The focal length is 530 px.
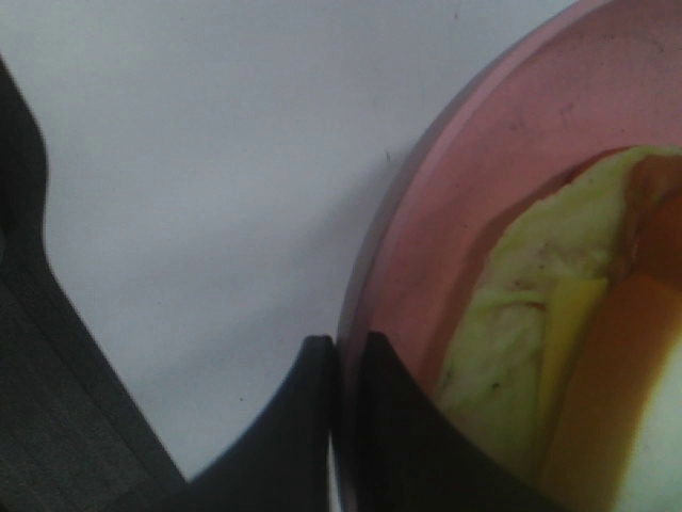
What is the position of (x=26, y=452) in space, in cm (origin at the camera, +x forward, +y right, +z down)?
(81.8, -48.0, 33.1)

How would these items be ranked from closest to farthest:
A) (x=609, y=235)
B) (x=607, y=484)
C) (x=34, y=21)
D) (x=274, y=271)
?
(x=607, y=484) < (x=609, y=235) < (x=34, y=21) < (x=274, y=271)

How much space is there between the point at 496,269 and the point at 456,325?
18mm

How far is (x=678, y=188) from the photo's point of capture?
0.422 ft

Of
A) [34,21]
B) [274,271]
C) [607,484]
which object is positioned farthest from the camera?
[274,271]

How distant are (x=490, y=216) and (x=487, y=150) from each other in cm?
1.7

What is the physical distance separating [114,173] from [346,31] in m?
0.129

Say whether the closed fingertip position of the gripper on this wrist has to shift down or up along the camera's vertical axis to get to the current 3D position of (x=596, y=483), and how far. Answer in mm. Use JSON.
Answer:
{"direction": "down", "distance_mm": 19}

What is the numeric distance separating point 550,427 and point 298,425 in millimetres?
71

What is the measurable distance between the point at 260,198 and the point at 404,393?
0.181 m

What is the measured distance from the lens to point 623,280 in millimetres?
124

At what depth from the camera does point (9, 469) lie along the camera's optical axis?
0.813m

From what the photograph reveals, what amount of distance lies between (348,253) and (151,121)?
4.53 inches

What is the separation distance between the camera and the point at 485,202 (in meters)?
0.138

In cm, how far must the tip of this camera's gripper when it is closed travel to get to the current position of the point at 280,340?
15.6

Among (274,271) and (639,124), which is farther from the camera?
(274,271)

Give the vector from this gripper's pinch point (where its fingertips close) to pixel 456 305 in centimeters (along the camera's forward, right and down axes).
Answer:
(1.9, 3.0, -1.3)

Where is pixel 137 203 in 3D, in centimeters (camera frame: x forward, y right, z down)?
(23.8, -9.0, -1.4)

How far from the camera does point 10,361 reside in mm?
782

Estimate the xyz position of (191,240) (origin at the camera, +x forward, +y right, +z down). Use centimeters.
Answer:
(24.8, -7.0, 0.2)

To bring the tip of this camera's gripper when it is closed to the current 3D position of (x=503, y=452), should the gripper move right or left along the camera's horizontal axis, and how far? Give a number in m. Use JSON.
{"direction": "right", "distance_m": 0.039}

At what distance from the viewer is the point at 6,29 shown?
0.212 m

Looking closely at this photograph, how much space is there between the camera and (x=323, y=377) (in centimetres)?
9.6

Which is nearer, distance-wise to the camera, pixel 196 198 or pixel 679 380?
pixel 679 380

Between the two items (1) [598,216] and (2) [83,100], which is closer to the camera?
(1) [598,216]

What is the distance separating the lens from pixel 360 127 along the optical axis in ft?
0.897

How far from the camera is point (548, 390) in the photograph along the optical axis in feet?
0.406
